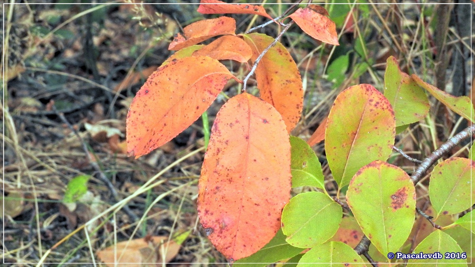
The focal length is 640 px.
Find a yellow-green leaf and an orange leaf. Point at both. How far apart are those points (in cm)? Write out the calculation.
Yellow-green leaf: pixel (358, 131), depth: about 32.7 cm
Orange leaf: pixel (244, 177), depth: about 29.8 cm
Offset across the image: about 6.2 cm
Depth offset = 32.7 - 29.8 = 2.9 cm
Distance = sqrt(offset across the image^2 + depth offset^2) = sqrt(6.2^2 + 2.9^2) = 6.8 cm
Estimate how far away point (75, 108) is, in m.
0.733
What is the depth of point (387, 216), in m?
0.310
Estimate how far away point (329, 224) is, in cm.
31.4
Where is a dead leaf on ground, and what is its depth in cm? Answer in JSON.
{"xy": [140, 252], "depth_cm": 53.4}
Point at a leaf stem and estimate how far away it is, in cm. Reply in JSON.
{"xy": [263, 54], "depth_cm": 31.8}
